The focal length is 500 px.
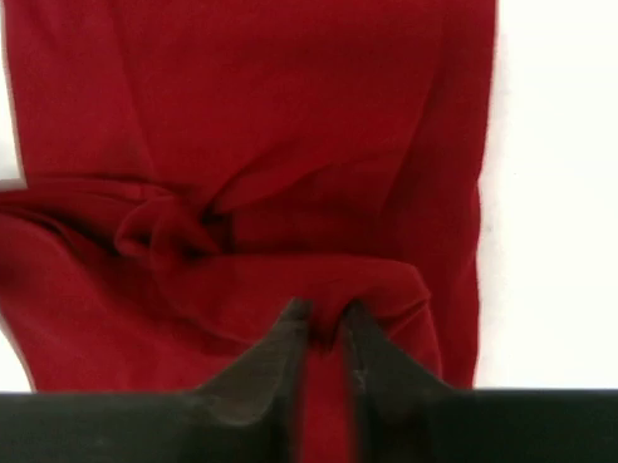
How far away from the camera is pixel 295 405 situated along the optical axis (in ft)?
0.324

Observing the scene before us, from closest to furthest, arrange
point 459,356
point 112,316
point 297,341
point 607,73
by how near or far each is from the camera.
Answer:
1. point 297,341
2. point 607,73
3. point 459,356
4. point 112,316

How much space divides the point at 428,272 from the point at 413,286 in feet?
0.085

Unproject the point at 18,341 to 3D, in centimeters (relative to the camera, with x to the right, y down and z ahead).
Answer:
(-16.4, 6.2, 28.3)

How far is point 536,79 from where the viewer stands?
0.180m

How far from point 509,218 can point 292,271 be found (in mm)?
89

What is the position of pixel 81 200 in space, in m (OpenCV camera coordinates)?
(-0.112, -0.015, 0.246)

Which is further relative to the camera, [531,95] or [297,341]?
[531,95]

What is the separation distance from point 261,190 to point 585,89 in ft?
0.429

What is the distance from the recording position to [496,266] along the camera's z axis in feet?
0.646

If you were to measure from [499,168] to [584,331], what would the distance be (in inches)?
2.87

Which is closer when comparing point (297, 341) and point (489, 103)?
point (297, 341)

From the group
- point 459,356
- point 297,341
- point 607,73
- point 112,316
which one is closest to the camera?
point 297,341

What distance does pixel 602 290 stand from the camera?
0.605 ft

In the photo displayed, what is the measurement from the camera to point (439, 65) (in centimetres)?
18.4

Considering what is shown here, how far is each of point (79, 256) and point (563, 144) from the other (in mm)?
221

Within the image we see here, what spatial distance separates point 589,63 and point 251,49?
131 mm

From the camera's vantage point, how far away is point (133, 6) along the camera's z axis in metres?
0.225

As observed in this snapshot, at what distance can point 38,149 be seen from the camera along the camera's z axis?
10.24 inches

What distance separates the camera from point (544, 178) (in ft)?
0.606

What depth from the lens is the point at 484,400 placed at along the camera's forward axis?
3.4 cm

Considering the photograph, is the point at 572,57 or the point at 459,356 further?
the point at 459,356

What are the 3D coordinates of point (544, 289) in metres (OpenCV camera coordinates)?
(0.094, 0.023, 0.192)
